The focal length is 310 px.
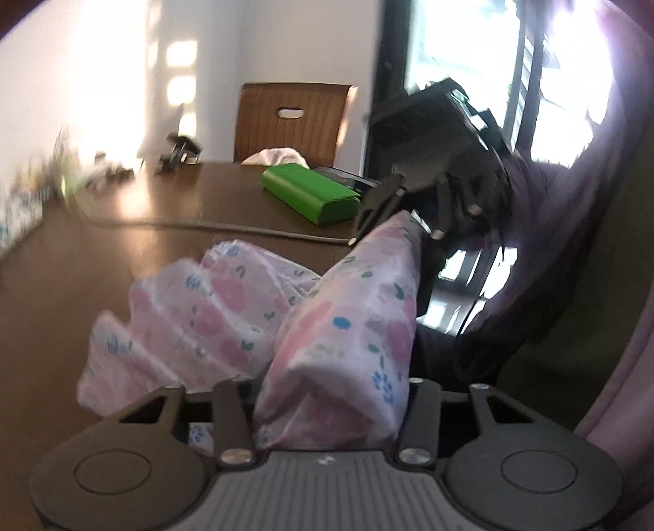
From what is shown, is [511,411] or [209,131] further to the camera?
[209,131]

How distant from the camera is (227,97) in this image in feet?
3.313

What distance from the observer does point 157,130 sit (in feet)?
2.538

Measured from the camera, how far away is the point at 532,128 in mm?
991

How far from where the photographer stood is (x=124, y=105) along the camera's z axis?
61.0cm

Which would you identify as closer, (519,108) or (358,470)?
(358,470)

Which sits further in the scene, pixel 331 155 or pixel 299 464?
pixel 331 155

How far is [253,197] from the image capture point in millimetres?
402

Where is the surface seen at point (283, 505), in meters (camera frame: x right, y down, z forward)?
(-0.008, 0.038, 0.045)

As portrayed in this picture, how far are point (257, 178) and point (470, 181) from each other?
382mm

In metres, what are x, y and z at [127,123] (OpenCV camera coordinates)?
(-0.590, -0.504, 0.652)

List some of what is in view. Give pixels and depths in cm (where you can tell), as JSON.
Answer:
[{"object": "cloth", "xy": [339, 327]}, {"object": "green box", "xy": [311, 192], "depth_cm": 35.7}, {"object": "chair", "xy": [292, 119], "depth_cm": 82.6}, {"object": "tabletop", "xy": [172, 233], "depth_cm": 30.5}]

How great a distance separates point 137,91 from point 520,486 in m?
1.057

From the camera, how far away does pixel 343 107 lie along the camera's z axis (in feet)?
2.505

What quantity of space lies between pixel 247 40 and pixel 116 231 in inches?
45.34

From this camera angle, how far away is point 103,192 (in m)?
0.433

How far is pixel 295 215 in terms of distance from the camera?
36.6 centimetres

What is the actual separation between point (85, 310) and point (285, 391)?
231 mm
